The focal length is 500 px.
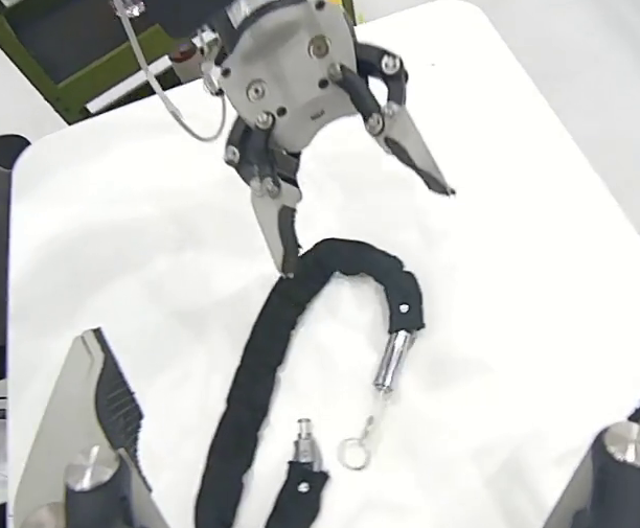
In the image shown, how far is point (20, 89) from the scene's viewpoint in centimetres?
174.1

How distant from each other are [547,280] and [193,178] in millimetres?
381

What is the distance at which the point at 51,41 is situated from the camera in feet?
3.475

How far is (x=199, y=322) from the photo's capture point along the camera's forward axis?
0.476 meters

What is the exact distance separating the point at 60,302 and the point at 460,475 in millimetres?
418

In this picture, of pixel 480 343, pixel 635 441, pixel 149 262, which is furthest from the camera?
pixel 149 262

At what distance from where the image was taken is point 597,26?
1.359m

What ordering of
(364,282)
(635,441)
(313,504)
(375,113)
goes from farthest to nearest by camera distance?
(364,282)
(313,504)
(375,113)
(635,441)

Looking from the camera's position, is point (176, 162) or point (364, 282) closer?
point (364, 282)

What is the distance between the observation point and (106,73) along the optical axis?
951 mm

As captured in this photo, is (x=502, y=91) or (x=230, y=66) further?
(x=502, y=91)

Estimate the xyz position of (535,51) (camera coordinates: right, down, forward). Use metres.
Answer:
(0.590, -0.593, 1.351)

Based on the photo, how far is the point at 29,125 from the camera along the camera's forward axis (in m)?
1.638

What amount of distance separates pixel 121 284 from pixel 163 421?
0.502 ft

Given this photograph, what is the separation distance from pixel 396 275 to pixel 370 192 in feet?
0.357

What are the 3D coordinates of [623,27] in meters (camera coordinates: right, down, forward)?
(0.852, -0.679, 1.341)

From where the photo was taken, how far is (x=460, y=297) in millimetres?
427

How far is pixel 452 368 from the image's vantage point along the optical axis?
1.305 feet

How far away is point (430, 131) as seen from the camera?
0.526m

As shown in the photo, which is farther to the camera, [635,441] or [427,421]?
[427,421]

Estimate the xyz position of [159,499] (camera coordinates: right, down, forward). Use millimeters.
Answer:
(-131, 189, 403)

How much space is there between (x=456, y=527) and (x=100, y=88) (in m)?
0.944

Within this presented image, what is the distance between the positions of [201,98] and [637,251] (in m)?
0.505
